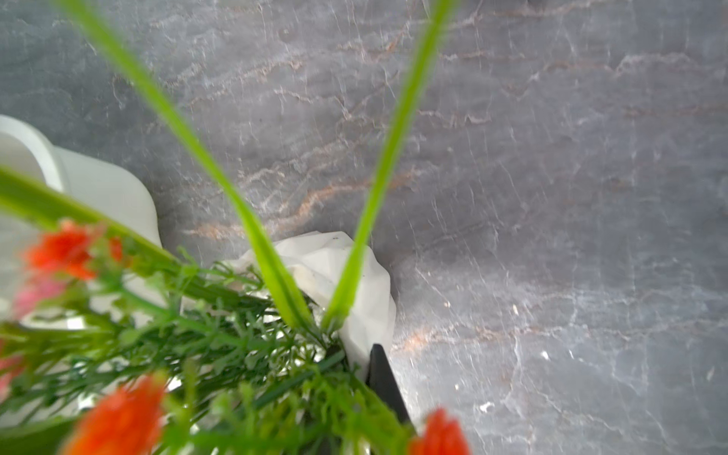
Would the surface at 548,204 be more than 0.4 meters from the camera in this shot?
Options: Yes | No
No
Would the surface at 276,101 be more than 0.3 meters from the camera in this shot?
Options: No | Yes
No
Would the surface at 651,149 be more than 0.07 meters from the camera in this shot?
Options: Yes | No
Yes
